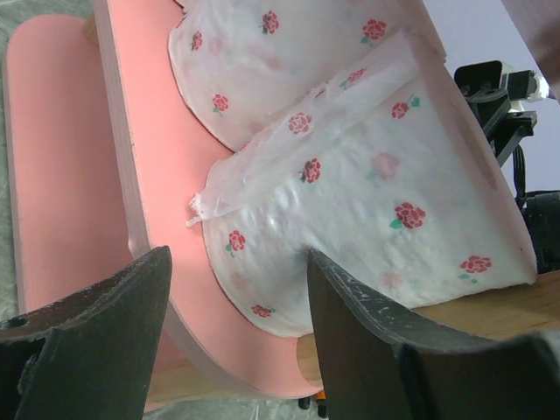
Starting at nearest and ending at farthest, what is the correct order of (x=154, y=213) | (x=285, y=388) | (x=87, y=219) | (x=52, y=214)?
(x=154, y=213)
(x=285, y=388)
(x=52, y=214)
(x=87, y=219)

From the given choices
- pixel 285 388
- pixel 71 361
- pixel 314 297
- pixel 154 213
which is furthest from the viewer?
pixel 285 388

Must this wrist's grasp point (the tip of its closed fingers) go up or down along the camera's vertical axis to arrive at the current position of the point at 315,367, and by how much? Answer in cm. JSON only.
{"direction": "down", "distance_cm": 6.4}

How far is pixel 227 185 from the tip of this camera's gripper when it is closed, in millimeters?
44

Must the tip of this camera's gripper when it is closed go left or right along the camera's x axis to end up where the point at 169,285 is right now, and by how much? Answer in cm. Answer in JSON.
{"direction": "left", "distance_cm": 2.6}

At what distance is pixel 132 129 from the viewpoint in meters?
0.174

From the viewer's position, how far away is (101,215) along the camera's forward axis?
32.5 cm

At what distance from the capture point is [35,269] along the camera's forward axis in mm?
266

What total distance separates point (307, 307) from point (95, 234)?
222 millimetres

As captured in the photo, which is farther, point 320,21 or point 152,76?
point 152,76

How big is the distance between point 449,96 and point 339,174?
0.158 feet

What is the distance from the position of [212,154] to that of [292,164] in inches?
2.70

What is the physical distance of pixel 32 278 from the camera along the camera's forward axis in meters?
0.262

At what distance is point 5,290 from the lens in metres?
0.271

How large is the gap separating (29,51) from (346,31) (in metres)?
0.313

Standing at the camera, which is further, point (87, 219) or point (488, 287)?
point (87, 219)

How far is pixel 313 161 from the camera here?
6.20 inches

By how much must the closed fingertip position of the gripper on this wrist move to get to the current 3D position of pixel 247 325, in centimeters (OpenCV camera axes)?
(0.1, 3.8, 3.4)

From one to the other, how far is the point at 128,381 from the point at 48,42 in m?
0.378

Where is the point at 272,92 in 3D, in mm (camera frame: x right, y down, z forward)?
(-4, -61, 195)

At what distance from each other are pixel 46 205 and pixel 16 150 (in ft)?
0.168

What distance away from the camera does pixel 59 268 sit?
28.0 centimetres

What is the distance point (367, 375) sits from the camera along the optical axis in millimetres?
73

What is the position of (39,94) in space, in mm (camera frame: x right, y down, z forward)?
(-216, -104, 323)

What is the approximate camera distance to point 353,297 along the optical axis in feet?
0.312

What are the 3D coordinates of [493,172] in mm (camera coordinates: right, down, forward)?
(75, -13, 137)

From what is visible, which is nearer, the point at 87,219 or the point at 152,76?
the point at 152,76
